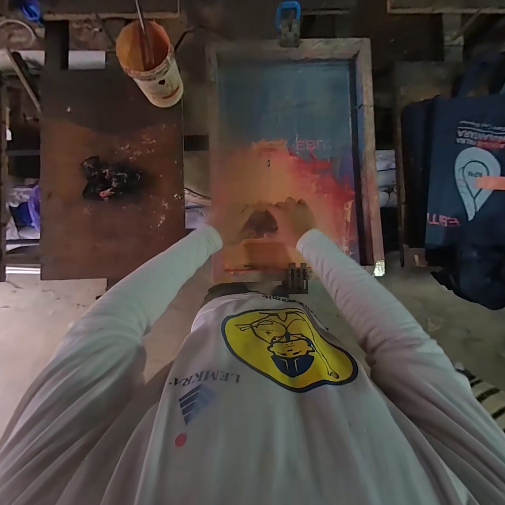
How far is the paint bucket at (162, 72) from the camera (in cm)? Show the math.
Edge pixels: (131, 22), (170, 107)
Physical span ≈ 24.4 cm
Span in pixels = √((170 - 131)² + (107 - 22)²) = 94 px
Focal length ≈ 220 px
Depth = focal length × physical span / span in pixels = 220 × 24.4 / 94 = 57.1 cm
